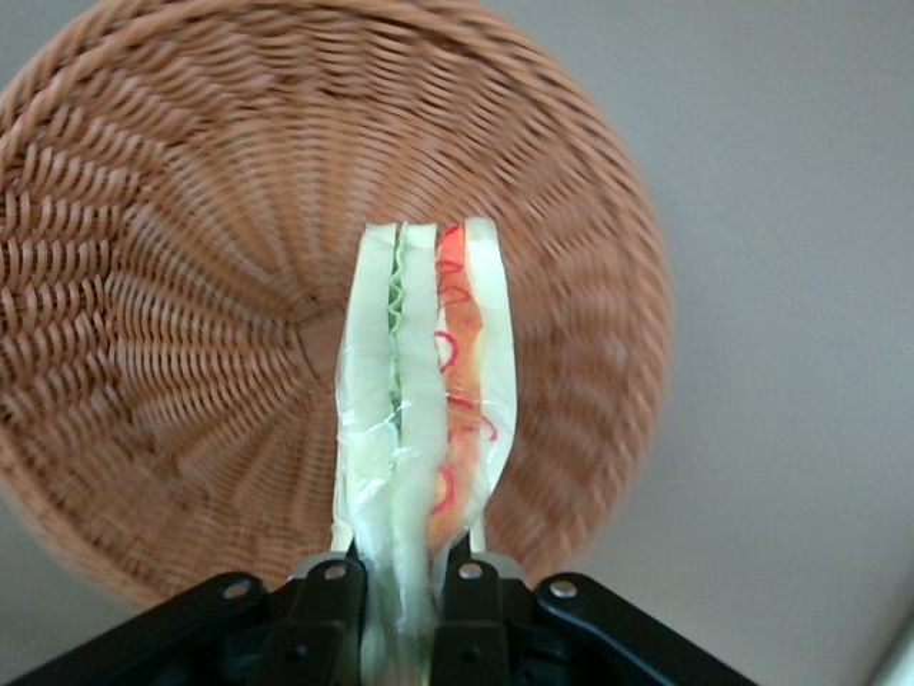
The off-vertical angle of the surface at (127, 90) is 29°.
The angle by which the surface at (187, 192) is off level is 4°.
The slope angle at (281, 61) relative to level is 57°.
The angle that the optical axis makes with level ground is 77°.
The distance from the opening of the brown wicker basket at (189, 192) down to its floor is 4cm.
